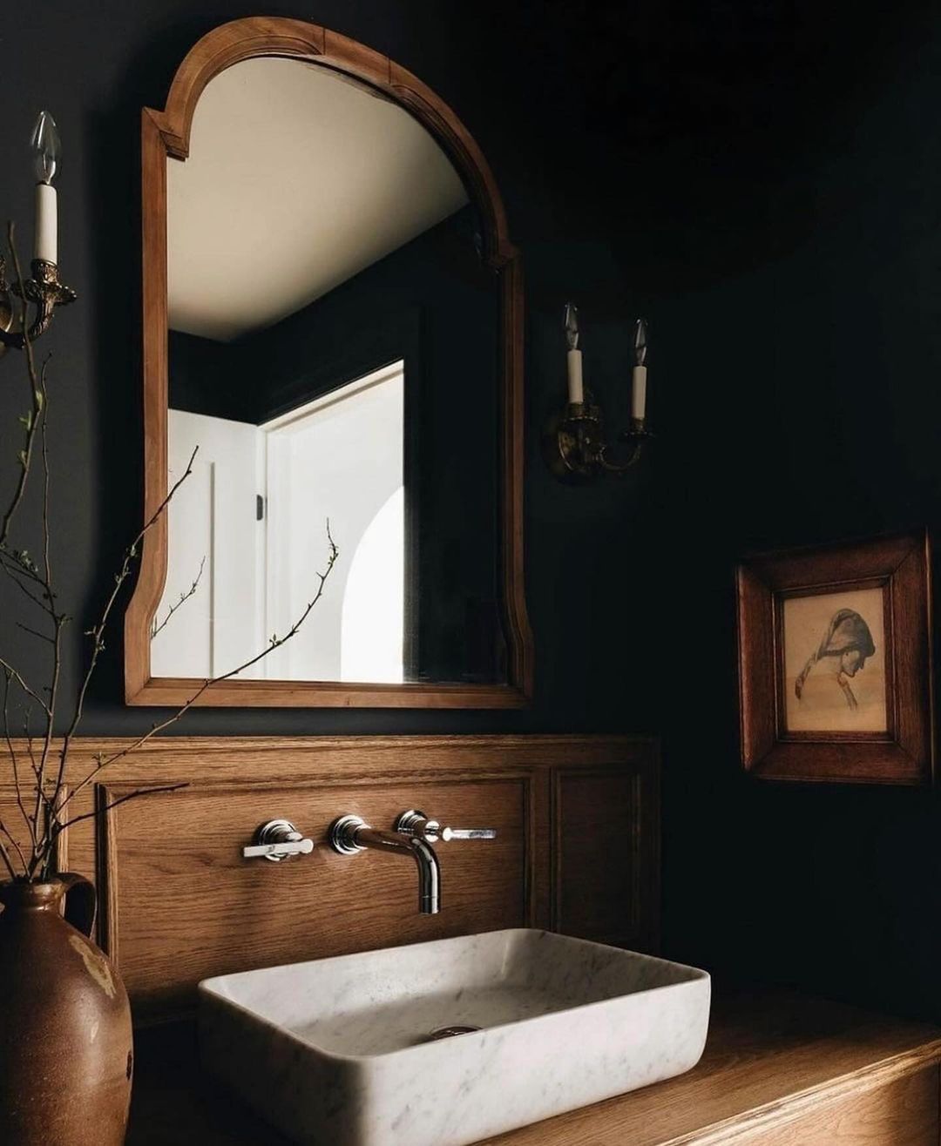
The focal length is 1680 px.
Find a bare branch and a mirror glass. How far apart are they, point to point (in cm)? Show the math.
Bare branch: pixel (104, 621), depth ≈ 193.3 cm
Mirror glass: pixel (326, 394), depth ≈ 221.6 cm
Gap across the image ≈ 37.3 cm
Depth gap = 221.6 - 193.3 = 28.3 cm
Distance = √(gap across the image² + depth gap²) = √(37.3² + 28.3²) = 46.8 cm
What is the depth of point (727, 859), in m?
2.461
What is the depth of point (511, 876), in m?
2.344
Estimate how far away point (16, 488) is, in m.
1.970
